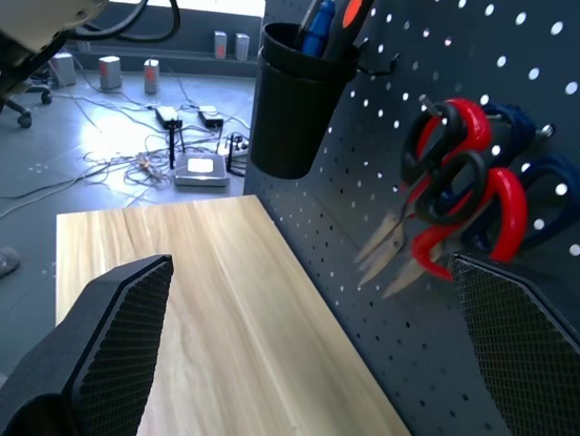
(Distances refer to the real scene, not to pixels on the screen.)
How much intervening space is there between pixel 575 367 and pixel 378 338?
1.174ft

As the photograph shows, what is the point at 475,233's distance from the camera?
9.64 inches

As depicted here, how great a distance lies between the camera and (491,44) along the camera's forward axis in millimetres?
250

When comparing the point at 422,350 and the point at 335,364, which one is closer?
the point at 422,350

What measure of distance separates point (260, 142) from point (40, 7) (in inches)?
7.82

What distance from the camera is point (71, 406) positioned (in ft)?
0.183

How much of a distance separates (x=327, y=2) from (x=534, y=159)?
20.0 cm

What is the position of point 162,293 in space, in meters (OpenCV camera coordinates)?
(-0.030, 0.018, 0.094)

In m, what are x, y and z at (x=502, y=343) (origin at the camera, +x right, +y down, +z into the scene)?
(0.043, 0.025, 0.084)

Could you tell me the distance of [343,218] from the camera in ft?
1.418

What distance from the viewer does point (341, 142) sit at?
41.2cm

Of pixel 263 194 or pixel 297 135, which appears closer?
pixel 297 135

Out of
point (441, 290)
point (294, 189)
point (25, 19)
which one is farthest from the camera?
point (294, 189)

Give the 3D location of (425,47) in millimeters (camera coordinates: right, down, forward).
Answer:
(95, -119, 296)

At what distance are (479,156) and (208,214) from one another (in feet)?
1.428

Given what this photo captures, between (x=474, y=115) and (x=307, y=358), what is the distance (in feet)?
0.952

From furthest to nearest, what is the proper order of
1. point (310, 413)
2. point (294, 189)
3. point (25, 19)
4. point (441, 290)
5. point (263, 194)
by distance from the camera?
point (263, 194) > point (294, 189) > point (310, 413) > point (441, 290) > point (25, 19)

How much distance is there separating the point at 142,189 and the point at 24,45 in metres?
1.555

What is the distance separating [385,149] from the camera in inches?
13.84

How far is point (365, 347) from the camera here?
1.395ft

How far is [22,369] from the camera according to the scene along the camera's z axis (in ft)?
0.193

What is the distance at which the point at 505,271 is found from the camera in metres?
0.086

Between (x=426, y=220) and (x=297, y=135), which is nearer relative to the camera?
(x=426, y=220)
